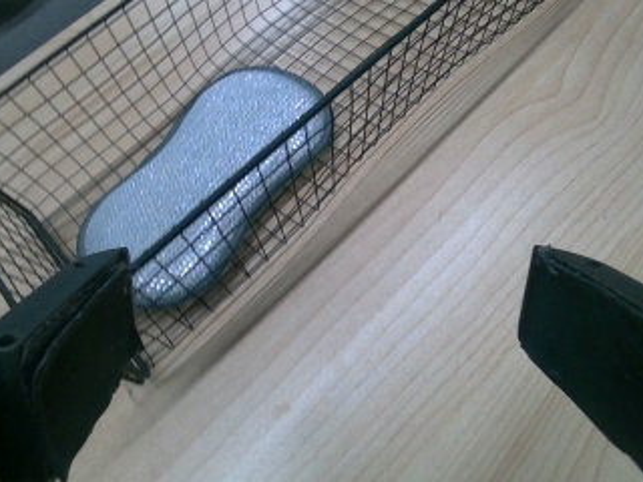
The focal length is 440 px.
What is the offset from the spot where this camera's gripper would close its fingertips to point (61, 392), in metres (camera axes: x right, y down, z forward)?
(-0.037, 0.015, -0.053)

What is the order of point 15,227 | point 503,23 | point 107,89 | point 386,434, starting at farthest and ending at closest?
point 107,89
point 503,23
point 15,227
point 386,434

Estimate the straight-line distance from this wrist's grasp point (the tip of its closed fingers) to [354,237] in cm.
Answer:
12.6

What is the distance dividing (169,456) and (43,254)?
14.8 centimetres

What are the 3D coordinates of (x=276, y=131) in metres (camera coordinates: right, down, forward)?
(-0.026, -0.063, 0.249)

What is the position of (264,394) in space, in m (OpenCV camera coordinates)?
(-0.028, 0.074, 0.209)

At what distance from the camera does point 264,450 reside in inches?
7.78

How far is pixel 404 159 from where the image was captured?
0.255 m

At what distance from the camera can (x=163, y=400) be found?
0.698ft

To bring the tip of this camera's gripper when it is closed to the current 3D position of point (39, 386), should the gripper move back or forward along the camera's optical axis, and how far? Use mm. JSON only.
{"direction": "back", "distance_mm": 58}

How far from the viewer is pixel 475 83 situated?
27.3 centimetres

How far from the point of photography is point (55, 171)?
287 millimetres

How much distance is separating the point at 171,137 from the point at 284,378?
0.521ft

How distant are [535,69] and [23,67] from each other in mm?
382

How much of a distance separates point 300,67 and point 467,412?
23.4cm

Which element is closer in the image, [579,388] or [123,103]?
[579,388]

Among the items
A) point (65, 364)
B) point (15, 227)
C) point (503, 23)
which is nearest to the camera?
point (65, 364)

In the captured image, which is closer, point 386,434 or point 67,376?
point 67,376

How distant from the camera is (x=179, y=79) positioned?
308mm

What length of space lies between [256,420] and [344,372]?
0.048 metres

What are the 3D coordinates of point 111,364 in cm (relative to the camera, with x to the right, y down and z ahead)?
(-3.8, 2.2, 7.5)

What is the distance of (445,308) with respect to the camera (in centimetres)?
21.7

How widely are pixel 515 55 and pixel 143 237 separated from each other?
0.811 ft

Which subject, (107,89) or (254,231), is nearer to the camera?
(254,231)

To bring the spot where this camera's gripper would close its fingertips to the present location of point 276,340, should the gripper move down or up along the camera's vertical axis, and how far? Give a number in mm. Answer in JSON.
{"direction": "down", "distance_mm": 43}

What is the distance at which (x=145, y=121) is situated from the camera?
0.294 meters

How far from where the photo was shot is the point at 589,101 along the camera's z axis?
259 mm
